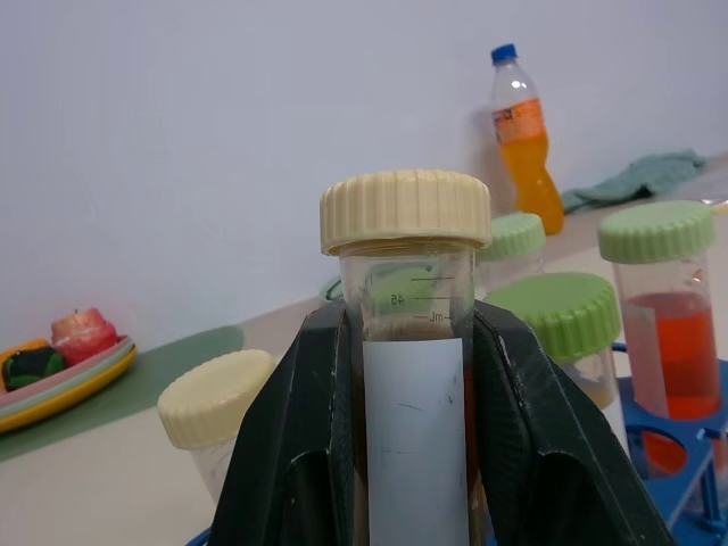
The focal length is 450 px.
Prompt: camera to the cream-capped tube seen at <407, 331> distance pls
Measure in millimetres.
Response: Depth: 79 millimetres.

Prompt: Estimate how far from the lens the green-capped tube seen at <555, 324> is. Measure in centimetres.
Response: 10.8 centimetres from the camera.

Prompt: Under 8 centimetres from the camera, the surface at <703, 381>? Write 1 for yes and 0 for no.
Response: 0

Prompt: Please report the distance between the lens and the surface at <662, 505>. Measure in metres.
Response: The camera is 0.133 metres from the surface at <662, 505>.

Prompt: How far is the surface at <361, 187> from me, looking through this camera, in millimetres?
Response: Approximately 75 millimetres.

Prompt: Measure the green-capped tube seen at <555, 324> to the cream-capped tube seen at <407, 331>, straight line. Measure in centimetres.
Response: Approximately 4.8 centimetres.

